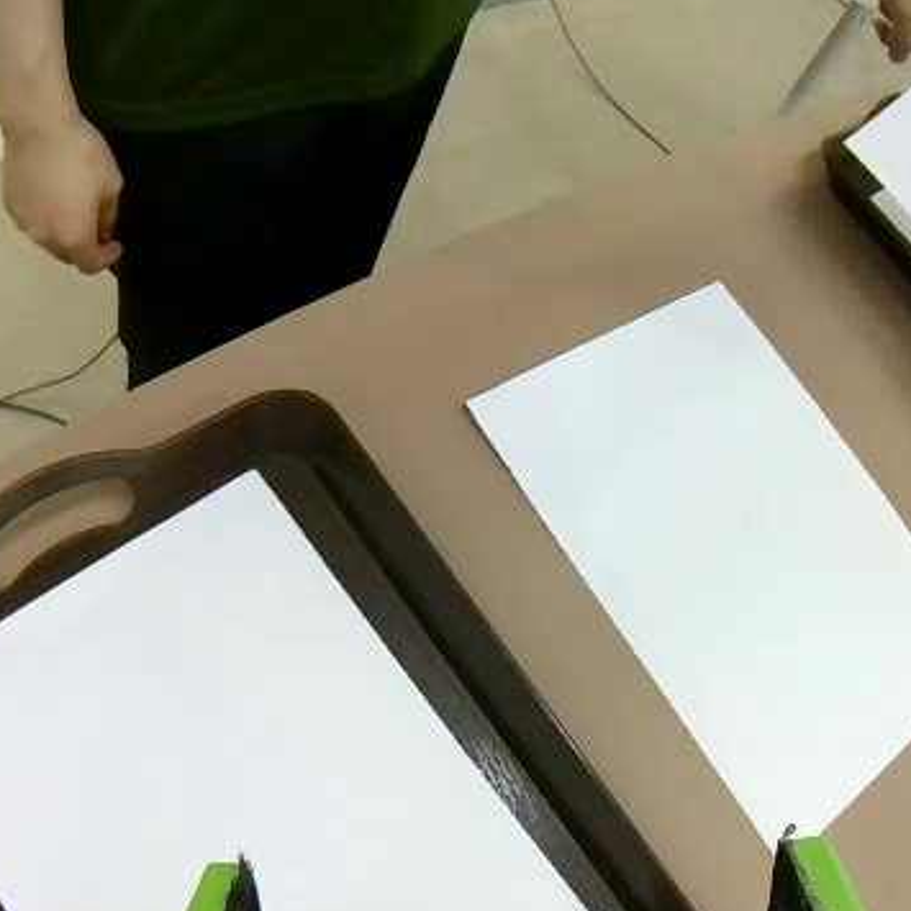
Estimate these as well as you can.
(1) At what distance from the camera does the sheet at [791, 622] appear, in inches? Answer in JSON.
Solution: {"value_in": 19.6}
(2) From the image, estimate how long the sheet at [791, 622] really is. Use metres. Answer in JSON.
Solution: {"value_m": 0.294}
